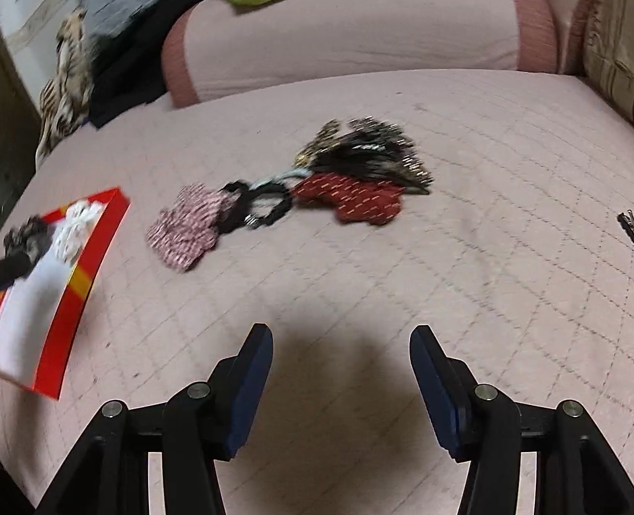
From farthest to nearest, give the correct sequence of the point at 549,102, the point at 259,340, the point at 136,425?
the point at 549,102
the point at 259,340
the point at 136,425

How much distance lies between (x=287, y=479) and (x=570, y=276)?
230 mm

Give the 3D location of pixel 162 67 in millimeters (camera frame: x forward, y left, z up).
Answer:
(548, 366, 430)

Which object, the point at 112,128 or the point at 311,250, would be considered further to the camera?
the point at 112,128

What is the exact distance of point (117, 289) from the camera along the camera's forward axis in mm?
260

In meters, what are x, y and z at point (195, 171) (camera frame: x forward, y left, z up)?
(0.347, 0.150, 0.103)

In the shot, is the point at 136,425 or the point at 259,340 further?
the point at 259,340

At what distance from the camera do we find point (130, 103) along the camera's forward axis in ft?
1.906

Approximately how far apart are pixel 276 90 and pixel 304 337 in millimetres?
420

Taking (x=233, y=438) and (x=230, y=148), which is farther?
(x=230, y=148)

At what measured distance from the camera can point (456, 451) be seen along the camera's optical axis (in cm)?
6.0

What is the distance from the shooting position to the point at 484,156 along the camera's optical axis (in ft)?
0.842

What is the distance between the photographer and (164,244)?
25.1 cm

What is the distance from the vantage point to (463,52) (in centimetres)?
39.7

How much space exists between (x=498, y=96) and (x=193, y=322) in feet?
1.455

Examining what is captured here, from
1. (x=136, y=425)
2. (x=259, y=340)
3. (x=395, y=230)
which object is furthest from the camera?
(x=395, y=230)

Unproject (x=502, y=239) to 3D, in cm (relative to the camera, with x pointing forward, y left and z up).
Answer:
(20.1, -13.9, 1.3)

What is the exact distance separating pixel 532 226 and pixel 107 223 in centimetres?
42.9

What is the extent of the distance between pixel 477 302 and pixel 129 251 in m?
0.326

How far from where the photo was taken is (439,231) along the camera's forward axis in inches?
8.66

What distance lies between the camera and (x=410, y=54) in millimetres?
424

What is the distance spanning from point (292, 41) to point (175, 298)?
1.510 ft

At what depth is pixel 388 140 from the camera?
0.226 meters
